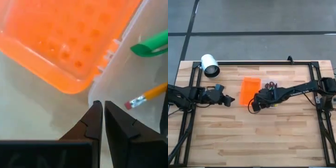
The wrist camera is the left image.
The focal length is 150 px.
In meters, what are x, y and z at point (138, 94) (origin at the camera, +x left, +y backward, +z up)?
(-0.052, -0.141, -0.010)

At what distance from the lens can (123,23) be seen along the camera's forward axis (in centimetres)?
13.7

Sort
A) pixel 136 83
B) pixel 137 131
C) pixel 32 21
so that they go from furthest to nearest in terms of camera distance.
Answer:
pixel 32 21 → pixel 136 83 → pixel 137 131

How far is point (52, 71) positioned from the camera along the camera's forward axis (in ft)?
0.520

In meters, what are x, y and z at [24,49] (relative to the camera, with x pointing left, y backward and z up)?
(0.063, -0.165, 0.037)

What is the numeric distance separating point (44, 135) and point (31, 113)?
0.094 ft

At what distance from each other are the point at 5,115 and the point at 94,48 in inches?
5.25

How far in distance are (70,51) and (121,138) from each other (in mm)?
106

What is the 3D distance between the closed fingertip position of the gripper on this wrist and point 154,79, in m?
0.059

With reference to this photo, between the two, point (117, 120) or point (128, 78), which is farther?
point (128, 78)

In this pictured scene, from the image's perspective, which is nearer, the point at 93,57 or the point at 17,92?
the point at 93,57

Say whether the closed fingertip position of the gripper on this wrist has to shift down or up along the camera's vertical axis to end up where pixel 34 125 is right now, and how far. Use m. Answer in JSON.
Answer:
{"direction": "down", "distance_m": 0.029}

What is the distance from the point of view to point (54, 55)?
0.158 m

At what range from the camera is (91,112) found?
0.278ft

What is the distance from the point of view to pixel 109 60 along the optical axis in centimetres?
14.4

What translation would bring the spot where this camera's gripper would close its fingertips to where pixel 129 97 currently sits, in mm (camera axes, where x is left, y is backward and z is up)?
(-27, -36, 6)

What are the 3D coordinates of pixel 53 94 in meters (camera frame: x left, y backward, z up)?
(0.033, -0.167, -0.011)

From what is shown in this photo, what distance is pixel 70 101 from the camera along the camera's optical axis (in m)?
0.163

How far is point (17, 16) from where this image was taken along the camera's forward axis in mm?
165

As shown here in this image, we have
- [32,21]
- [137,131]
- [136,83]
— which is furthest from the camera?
[32,21]

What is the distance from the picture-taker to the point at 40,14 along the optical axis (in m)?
0.158

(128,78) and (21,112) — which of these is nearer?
(128,78)

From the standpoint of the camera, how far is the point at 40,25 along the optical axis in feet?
0.521

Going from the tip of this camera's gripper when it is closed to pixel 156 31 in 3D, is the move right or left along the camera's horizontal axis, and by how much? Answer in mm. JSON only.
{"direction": "right", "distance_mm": 49}

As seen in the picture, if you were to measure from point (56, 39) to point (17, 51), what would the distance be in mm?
43

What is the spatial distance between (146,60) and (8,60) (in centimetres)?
15.1

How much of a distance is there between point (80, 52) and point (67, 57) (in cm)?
1.4
